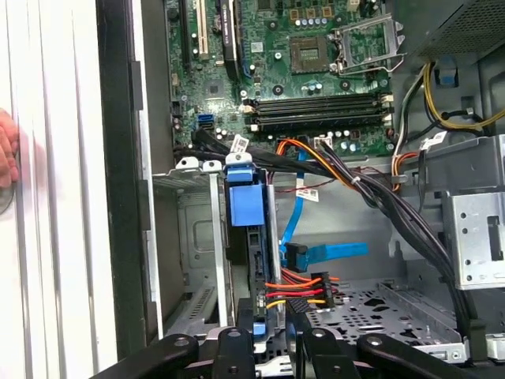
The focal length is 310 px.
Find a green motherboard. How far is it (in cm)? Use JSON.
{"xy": [281, 88], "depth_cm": 34.7}
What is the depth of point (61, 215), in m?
0.368
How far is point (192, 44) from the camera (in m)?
0.348
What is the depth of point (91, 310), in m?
0.364
